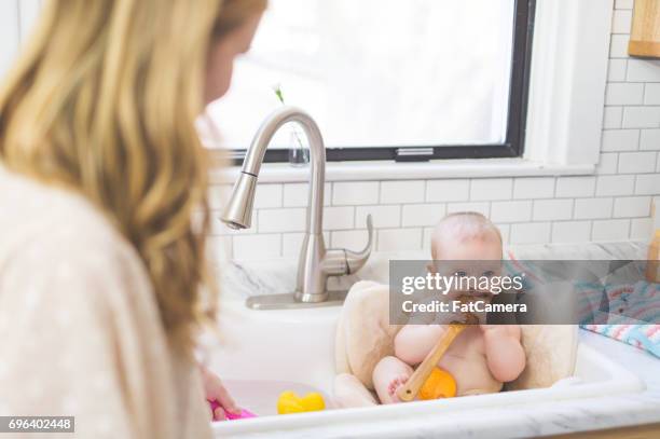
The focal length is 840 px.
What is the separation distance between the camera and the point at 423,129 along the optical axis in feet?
6.83

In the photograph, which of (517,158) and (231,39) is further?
(517,158)

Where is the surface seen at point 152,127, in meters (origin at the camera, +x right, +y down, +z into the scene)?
(-0.12, -0.06, 0.58)

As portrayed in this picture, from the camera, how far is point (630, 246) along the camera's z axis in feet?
7.06

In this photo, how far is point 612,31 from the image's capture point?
204cm

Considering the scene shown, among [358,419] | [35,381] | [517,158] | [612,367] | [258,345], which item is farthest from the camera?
[517,158]

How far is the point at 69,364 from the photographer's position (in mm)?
559

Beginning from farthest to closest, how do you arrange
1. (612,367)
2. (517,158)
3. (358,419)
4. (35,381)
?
(517,158)
(612,367)
(358,419)
(35,381)

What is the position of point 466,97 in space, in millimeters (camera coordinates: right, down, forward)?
(343, -307, 2105)

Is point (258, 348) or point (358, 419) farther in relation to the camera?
point (258, 348)

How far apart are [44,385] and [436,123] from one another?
64.1 inches

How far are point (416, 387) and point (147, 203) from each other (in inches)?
43.1

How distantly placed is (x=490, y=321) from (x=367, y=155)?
0.54 metres

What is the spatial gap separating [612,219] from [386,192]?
63cm

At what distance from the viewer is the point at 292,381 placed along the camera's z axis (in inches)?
71.1

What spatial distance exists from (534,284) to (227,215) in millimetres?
708

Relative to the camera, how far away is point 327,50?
1979 millimetres

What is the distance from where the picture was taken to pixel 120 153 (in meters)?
0.59

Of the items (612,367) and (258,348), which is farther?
(258,348)

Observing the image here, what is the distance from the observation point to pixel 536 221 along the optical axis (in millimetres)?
2096

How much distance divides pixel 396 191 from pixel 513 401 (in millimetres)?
761

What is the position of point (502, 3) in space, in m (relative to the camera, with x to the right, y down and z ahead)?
(0.43, -0.54, 2.08)

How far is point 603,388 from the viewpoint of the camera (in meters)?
1.37
